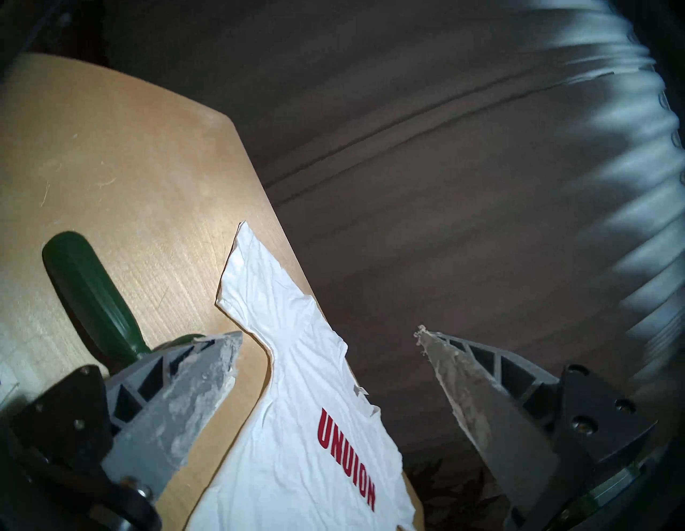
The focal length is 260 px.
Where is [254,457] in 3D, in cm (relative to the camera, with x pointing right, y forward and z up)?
(-8.0, 22.9, -18.8)

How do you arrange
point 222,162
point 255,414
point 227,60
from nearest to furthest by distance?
point 255,414
point 222,162
point 227,60

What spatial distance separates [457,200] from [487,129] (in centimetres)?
29.7

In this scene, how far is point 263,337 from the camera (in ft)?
1.05

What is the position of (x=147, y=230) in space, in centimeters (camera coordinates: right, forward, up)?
(-17.3, 21.9, 3.0)

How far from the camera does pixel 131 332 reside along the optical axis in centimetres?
14.2

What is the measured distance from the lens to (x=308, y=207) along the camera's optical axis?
1085mm

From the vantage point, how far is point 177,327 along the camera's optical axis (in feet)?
0.70

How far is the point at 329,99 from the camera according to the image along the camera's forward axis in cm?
94.6

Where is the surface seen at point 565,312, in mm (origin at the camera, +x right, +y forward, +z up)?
(1059, 1057, -226)

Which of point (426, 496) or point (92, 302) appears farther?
point (426, 496)

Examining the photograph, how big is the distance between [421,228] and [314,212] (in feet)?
1.47

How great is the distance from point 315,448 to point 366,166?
942 mm

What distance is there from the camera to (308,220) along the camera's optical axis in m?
1.10

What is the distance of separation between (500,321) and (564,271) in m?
0.36

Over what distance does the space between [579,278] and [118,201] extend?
5.044 feet

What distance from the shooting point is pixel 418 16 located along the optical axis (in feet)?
2.67

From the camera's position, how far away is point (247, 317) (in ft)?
1.00

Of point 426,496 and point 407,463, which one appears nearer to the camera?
point 426,496

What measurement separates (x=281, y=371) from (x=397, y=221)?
0.86m

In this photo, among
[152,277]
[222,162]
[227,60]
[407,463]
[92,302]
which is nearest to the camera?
[92,302]

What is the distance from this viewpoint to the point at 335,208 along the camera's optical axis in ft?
3.53

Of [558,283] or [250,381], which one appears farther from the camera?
[558,283]
